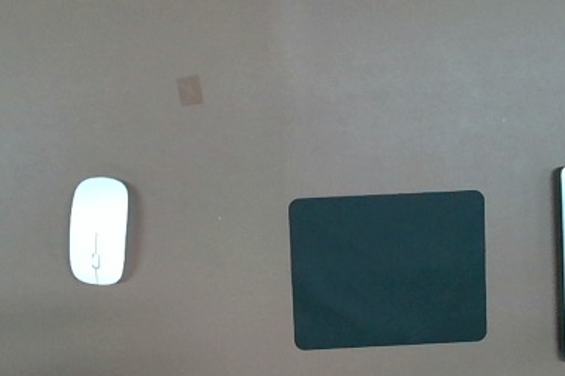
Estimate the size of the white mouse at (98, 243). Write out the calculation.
True span ≈ 11.3 cm
Opposite edges: (98, 177), (98, 284)
Span in the image = 284 - 177 = 107 px
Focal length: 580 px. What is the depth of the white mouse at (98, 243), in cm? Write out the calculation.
Depth = focal length · true span / span in the image = 580 · 11.3 / 107 = 61.3 cm
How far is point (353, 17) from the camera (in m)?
0.588
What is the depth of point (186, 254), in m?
0.613
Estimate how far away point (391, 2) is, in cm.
58.7
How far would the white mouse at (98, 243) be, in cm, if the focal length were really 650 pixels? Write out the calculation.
Depth = focal length · true span / span in the image = 650 · 11.3 / 107 = 68.6 cm
